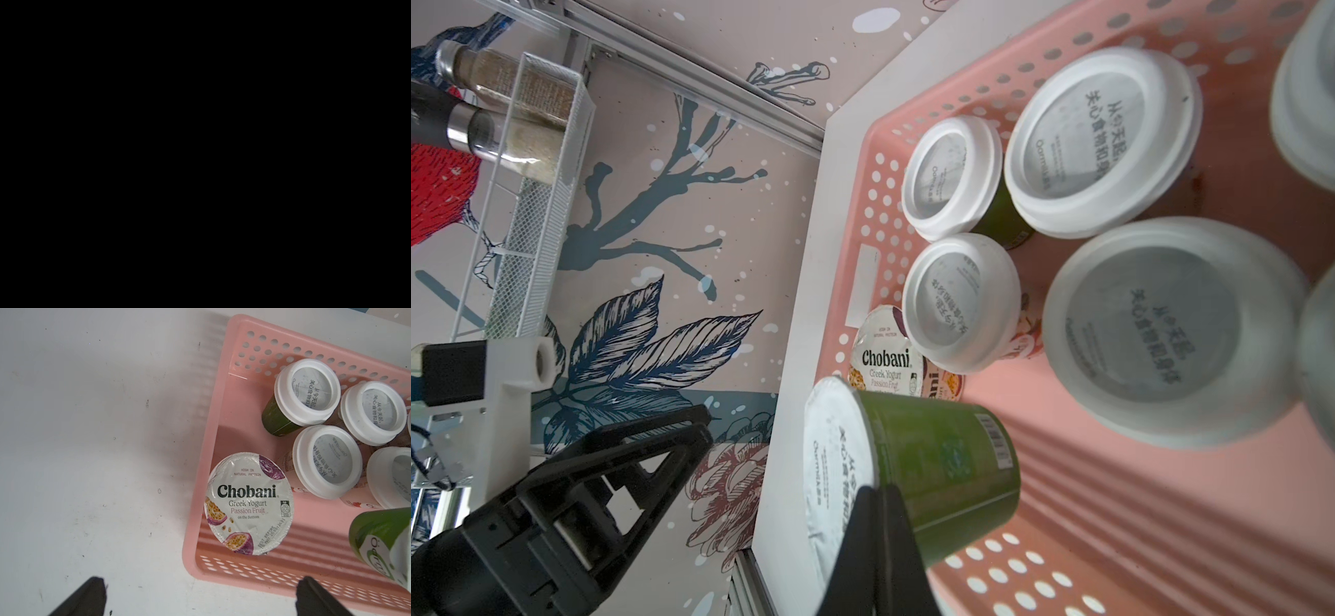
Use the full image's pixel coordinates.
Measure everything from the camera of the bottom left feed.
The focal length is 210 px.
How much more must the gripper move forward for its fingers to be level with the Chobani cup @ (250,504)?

11.5 centimeters

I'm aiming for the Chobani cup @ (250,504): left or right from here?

right

